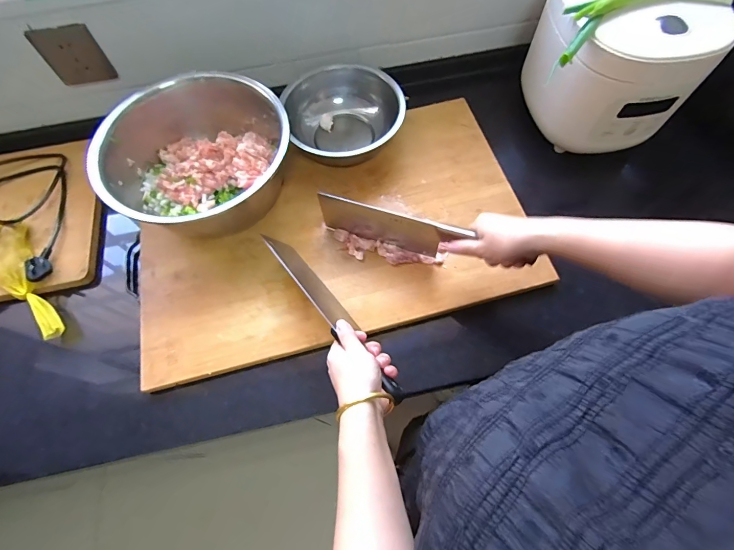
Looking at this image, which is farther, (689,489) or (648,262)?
(648,262)

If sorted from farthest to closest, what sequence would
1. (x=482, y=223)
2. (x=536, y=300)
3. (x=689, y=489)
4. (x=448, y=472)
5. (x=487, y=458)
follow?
(x=536, y=300) > (x=482, y=223) > (x=448, y=472) > (x=487, y=458) > (x=689, y=489)

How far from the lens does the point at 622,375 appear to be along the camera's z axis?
19.9 cm

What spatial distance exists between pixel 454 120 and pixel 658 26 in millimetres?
294

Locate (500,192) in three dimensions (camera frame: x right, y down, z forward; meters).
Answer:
(0.217, -0.133, 0.607)

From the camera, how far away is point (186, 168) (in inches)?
22.79

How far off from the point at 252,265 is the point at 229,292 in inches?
2.08

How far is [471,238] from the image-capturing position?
1.542 ft

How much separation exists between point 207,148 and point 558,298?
0.572 m

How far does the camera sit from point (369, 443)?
33.3cm

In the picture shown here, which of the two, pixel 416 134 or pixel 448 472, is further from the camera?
pixel 416 134

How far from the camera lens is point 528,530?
0.544 feet

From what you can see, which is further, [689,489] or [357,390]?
[357,390]

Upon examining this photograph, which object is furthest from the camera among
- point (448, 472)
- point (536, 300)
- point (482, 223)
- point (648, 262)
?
point (536, 300)

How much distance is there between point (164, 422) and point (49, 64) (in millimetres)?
586

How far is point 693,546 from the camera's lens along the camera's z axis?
14.2 centimetres

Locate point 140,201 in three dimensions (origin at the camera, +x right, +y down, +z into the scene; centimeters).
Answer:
(-35.4, -11.4, 58.3)

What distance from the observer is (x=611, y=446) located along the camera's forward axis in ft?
0.590

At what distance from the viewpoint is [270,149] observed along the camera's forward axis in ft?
1.964

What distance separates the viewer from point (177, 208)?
1.893 feet

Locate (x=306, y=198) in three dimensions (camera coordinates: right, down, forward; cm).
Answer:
(-9.9, -12.7, 61.8)

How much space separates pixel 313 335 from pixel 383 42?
0.553 meters

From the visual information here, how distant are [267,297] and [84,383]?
0.924 ft
